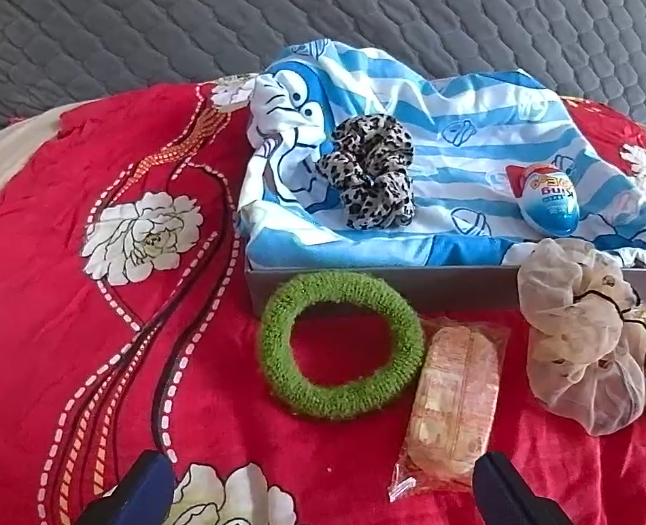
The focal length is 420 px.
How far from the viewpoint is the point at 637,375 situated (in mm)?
173

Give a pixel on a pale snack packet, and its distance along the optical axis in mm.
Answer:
[457, 405], 175 mm

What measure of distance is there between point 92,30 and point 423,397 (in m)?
0.638

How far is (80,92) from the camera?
1.736 feet

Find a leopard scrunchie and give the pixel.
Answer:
(372, 173)

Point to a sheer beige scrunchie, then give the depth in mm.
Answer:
[579,337], 173 mm

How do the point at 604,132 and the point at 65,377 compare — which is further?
the point at 604,132

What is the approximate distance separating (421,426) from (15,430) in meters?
0.207

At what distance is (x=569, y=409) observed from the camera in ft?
0.588

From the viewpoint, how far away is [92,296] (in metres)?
0.233

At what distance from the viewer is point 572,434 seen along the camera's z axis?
179 mm

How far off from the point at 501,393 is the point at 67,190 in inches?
13.74

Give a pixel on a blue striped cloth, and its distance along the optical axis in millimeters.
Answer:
(470, 193), 327 millimeters

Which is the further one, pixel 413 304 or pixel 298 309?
pixel 413 304

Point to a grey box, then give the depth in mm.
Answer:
(453, 290), 230 mm

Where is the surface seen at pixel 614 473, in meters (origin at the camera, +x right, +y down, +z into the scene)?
(0.157, 0.104, 0.162)

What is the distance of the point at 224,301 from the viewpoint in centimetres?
24.3

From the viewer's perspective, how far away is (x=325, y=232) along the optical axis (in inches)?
8.67

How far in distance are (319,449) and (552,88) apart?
723mm

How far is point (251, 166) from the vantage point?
10.00 inches

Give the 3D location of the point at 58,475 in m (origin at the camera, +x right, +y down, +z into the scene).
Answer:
(-0.128, 0.094, 0.152)

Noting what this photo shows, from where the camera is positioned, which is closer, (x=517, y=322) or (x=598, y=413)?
(x=598, y=413)

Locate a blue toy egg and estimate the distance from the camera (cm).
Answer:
(549,193), 26.7 cm
